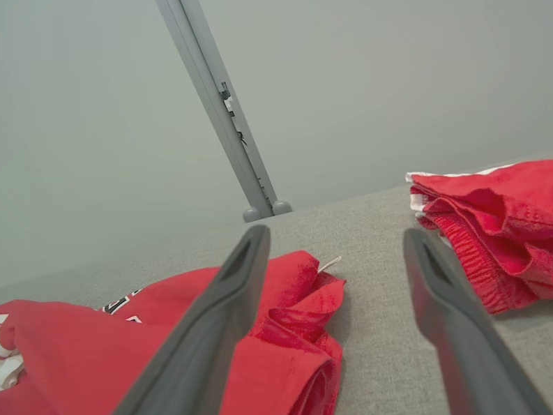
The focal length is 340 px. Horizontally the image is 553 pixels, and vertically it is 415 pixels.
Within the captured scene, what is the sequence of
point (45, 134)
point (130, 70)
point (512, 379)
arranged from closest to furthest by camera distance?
1. point (512, 379)
2. point (130, 70)
3. point (45, 134)

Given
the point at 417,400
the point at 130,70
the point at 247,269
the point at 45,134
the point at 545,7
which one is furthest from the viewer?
the point at 45,134

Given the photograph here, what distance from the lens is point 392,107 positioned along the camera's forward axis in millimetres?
620

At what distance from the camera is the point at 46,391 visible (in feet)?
0.80

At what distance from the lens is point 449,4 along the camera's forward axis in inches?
20.62

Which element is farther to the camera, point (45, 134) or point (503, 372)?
point (45, 134)

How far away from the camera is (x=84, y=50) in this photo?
0.68 meters

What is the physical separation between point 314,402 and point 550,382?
0.410ft

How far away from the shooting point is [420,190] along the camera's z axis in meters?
0.28

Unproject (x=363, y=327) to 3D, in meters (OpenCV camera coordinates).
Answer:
(0.059, 0.082, 0.225)

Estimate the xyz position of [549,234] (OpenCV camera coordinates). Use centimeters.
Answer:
(14.4, 1.4, 15.7)

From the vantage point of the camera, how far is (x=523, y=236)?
0.531 ft

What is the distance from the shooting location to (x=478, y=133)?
2.002ft

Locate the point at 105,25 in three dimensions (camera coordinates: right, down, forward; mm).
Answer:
(-289, -312, 647)

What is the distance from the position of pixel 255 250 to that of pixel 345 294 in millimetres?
180

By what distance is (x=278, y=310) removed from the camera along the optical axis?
8.19 inches

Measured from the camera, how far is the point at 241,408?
0.18 m

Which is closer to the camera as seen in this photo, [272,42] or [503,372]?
[503,372]

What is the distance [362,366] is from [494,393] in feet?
0.52

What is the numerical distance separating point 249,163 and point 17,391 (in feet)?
1.73

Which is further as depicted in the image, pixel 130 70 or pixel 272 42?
pixel 130 70

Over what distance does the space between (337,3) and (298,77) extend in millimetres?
137

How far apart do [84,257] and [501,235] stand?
968mm
